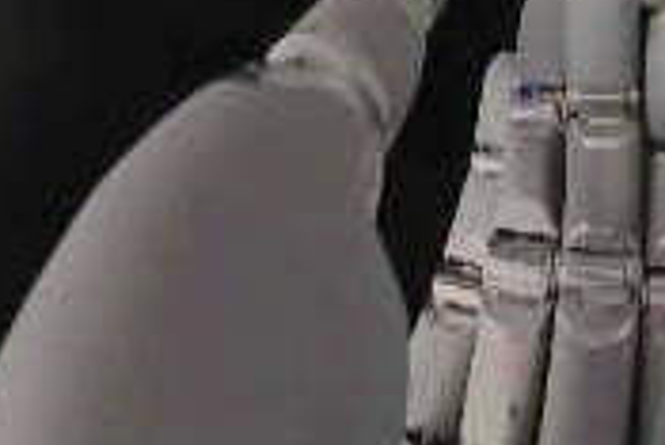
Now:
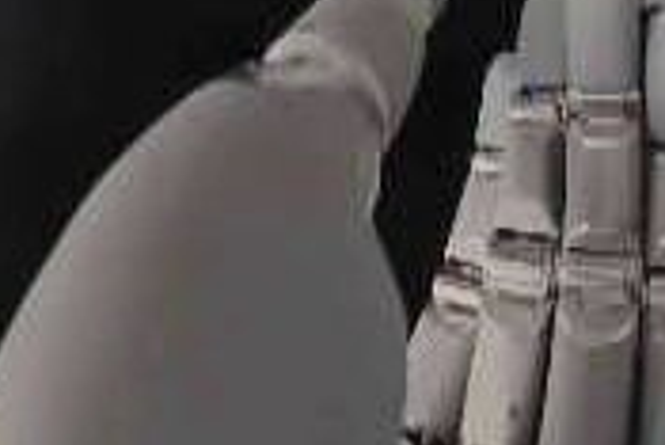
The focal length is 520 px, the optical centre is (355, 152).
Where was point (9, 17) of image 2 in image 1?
[4, 21]
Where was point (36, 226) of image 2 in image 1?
[29, 231]
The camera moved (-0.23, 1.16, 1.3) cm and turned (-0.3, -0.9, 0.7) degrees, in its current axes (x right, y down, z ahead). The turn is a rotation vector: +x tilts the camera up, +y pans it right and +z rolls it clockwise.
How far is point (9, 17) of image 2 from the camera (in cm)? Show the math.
In image 1: (4, 21)
Lens distortion: too large to triangulate
Depth ≈ 104.3 cm
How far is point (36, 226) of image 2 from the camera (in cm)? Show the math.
In image 1: (29, 231)
Lens distortion: too large to triangulate
Depth ≈ 82.3 cm
